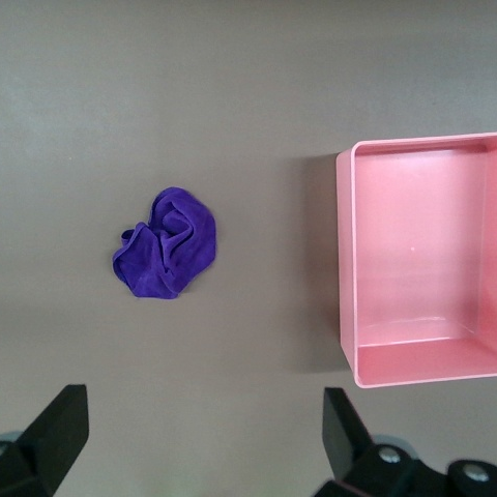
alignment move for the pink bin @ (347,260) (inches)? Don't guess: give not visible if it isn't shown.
6.4 in to the right; 0.1 in up
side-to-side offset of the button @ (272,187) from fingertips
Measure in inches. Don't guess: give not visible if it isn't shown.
not visible
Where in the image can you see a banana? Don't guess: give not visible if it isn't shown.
not visible
